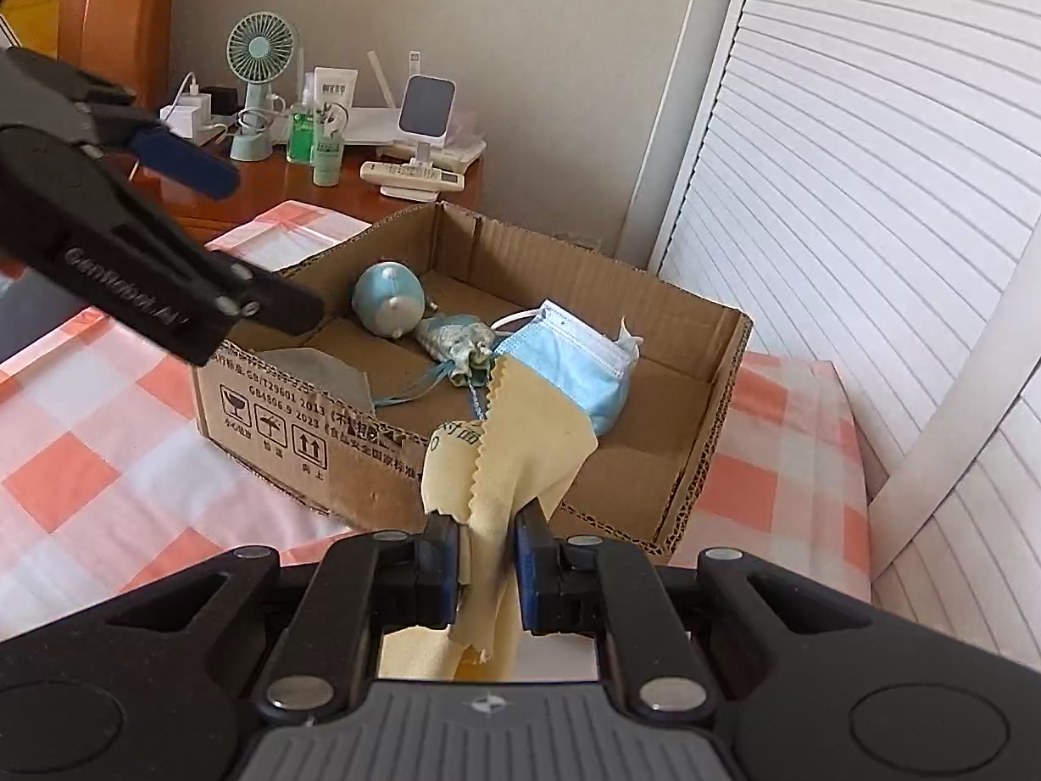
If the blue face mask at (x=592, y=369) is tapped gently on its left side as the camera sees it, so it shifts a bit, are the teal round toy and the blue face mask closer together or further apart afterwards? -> Further apart.
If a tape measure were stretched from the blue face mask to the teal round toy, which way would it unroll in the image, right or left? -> Left.
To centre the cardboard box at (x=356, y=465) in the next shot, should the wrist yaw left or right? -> Left.
